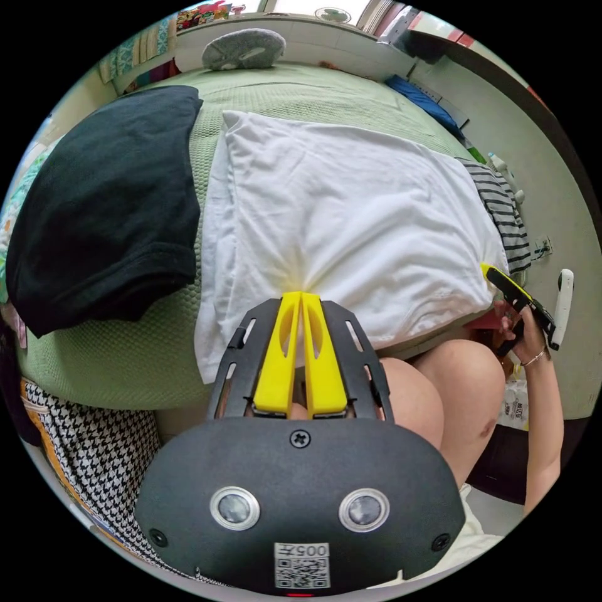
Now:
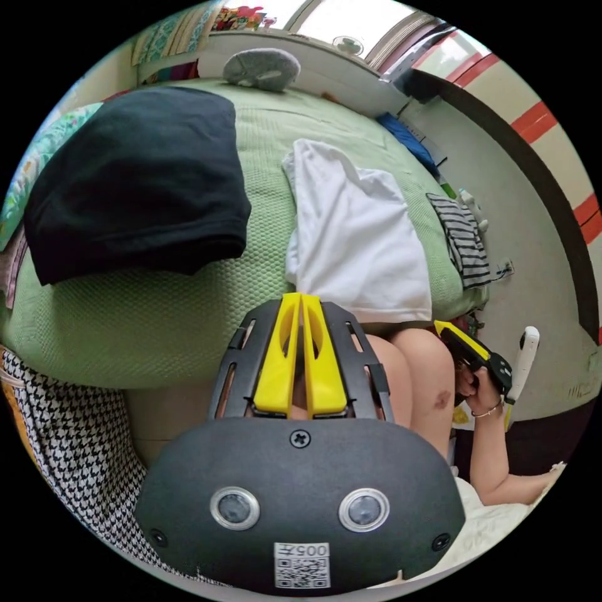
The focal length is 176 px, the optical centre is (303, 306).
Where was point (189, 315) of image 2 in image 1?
[160, 353]
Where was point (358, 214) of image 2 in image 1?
[369, 188]
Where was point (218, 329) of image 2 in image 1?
[190, 367]
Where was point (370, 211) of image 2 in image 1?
[386, 182]
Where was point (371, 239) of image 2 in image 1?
[389, 223]
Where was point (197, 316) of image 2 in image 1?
[167, 354]
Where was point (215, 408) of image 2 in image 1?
on the gripper
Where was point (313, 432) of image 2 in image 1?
on the gripper
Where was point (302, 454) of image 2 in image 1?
on the gripper
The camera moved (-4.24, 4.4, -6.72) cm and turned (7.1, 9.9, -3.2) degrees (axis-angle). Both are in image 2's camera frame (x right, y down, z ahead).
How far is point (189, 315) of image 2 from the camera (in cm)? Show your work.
Same point in image 1: (160, 353)
Lens distortion: too large to triangulate
Depth by eye ~ 17.2 cm
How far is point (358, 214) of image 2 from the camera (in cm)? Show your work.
Same point in image 1: (369, 188)
Lens distortion: too large to triangulate
Depth by eye ~ 28.5 cm
